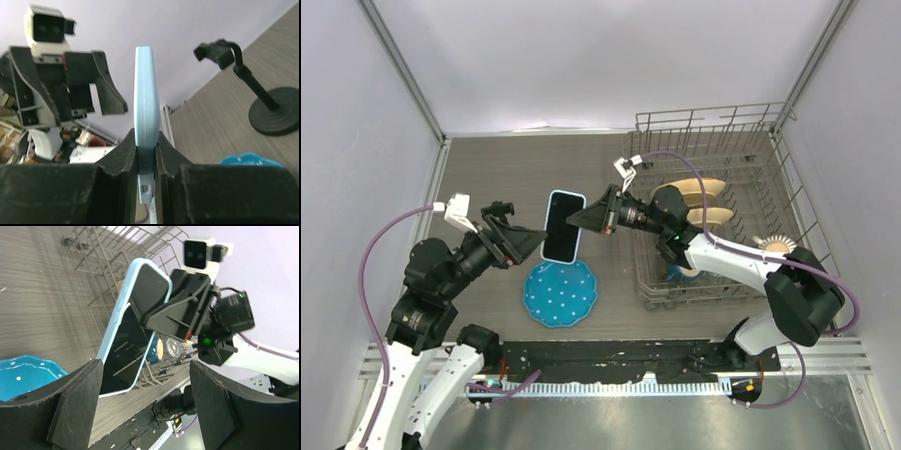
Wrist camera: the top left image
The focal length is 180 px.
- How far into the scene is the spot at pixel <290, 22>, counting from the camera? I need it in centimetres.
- 47.6 cm.
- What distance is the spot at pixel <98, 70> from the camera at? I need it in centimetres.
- 26.6 cm.
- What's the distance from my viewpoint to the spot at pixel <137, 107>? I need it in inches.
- 3.7 in.
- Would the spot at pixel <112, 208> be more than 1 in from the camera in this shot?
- Yep.
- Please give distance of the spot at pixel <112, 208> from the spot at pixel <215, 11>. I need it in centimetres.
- 65.3 cm.
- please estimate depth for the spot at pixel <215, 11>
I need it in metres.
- 0.566 m.
